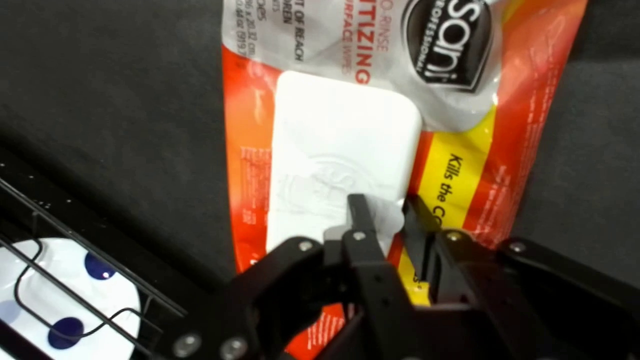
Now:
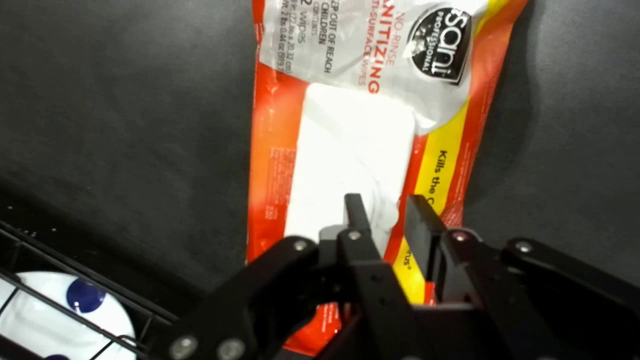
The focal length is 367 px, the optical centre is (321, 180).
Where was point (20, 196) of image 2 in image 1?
[49, 161]
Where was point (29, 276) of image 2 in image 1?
[51, 242]
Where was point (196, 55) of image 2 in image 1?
[182, 26]
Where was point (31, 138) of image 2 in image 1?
[48, 108]
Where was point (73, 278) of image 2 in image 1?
[88, 247]
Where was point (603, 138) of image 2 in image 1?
out of view
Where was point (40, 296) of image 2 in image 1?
[42, 272]
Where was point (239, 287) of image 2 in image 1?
on the gripper
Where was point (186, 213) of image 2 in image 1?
[189, 196]
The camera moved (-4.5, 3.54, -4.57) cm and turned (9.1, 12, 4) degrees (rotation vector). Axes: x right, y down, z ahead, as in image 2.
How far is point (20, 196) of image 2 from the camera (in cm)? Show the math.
Same point in image 1: (49, 161)
Lens distortion: small
With the camera's turn undone = (49, 161) rotated by (-9.1, -12, -4) degrees = (-97, 248)
Parallax in x = -97 − 20 = -117 px
Pixels from centre = -97 − 321 = -418 px
Depth = (focal length × move right − pixels from centre × move ahead) ÷ parallax = (367 × (-4.5) − (-418) × (-4.57)) ÷ (-117) = (-1651.5 − 1910.26) ÷ (-117) = -3561.76 ÷ (-117) = 30.4 cm
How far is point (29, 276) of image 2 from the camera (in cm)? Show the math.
Same point in image 1: (51, 242)
Lens distortion: small
With the camera's turn undone = (51, 242) rotated by (-9.1, -12, -4) degrees = (-102, 353)
Parallax in x = -102 − 29 = -131 px
Pixels from centre = -102 − 321 = -423 px
Depth = (focal length × move right − pixels from centre × move ahead) ÷ parallax = (367 × (-4.5) − (-423) × (-4.57)) ÷ (-131) = (-1651.5 − 1933.11) ÷ (-131) = -3584.61 ÷ (-131) = 27.4 cm
